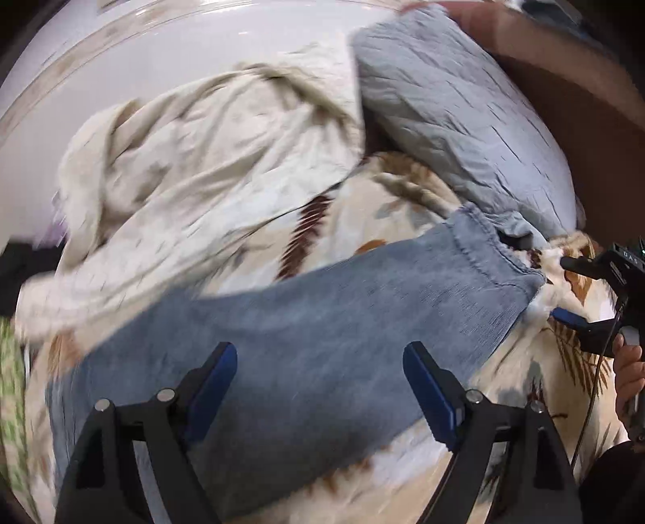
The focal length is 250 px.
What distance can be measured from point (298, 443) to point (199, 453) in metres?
0.10

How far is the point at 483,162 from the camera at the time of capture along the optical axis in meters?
0.30

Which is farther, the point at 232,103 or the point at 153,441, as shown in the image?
the point at 232,103

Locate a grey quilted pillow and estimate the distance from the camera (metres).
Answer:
(455, 109), 0.323 metres

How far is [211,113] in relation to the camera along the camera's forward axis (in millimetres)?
349

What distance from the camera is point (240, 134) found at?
37.5 cm

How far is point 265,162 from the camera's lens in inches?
14.88

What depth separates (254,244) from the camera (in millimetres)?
344

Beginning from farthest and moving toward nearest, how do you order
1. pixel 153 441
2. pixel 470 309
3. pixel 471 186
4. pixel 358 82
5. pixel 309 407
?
pixel 358 82
pixel 471 186
pixel 470 309
pixel 309 407
pixel 153 441

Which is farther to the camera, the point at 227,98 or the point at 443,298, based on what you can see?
the point at 227,98

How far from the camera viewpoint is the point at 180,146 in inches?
12.88

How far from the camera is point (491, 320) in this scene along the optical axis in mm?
217

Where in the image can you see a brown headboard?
[564,92]

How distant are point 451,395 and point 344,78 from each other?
49.9 cm

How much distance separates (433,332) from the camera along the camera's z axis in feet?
0.74

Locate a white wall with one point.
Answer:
(161, 52)

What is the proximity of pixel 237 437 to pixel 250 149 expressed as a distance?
0.42 meters

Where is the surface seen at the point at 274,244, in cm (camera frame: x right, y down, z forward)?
(-6.2, -4.8, 34.6)

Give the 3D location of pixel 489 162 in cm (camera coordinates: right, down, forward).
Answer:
(27.8, -18.8, 30.2)

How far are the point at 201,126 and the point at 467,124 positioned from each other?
0.47 metres

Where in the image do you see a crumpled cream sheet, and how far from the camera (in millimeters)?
(193, 161), 344 millimeters
